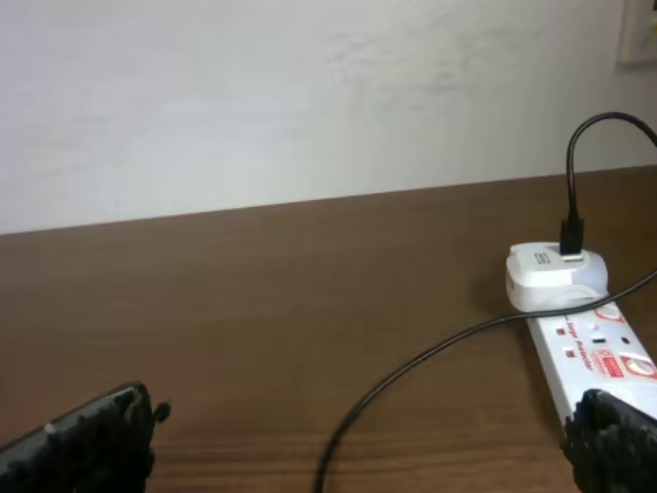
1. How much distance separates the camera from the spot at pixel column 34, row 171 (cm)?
The spot at pixel column 34, row 171 sits about 64.3 cm away.
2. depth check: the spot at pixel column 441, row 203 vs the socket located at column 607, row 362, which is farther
The spot at pixel column 441, row 203 lies farther out.
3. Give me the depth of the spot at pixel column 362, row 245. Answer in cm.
Depth: 50.1 cm.
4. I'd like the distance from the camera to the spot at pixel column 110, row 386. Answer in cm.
Roughly 36.7 cm from the viewpoint.
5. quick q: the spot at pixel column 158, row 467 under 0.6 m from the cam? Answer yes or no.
Yes.
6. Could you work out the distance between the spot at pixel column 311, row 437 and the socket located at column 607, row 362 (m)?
It comes to 0.198 m.
